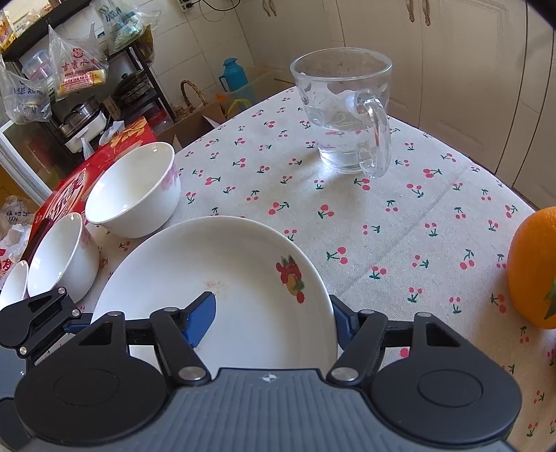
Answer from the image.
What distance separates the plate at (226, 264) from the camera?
around 17.1 centimeters
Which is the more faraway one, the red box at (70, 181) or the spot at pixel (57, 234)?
the red box at (70, 181)
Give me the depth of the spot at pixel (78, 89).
around 75.6 centimeters
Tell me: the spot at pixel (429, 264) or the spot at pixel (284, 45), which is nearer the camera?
the spot at pixel (429, 264)
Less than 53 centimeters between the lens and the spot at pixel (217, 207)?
yes
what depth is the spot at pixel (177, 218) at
around 25.0 centimeters
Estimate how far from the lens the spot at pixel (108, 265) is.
around 24.1 centimeters
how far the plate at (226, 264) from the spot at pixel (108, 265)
around 16.1 centimeters
